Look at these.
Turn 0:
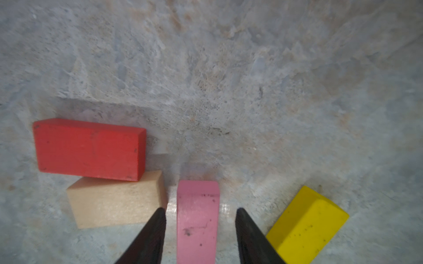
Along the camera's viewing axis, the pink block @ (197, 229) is eleven centimetres out.
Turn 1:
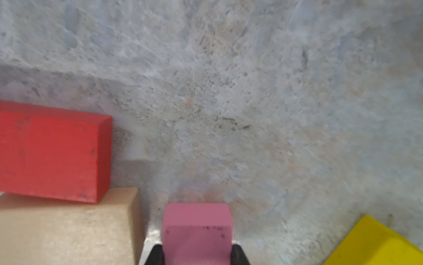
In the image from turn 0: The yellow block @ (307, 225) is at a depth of eleven centimetres.
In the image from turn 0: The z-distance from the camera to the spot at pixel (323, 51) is ten centimetres.
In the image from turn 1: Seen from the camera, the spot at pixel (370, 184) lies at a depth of eleven centimetres.
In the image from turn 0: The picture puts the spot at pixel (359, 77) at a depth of ten centimetres.
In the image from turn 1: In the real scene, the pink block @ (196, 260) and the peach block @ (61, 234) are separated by six centimetres, point to point.
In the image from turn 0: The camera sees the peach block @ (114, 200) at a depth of ten centimetres.
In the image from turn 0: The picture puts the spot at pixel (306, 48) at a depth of ten centimetres.
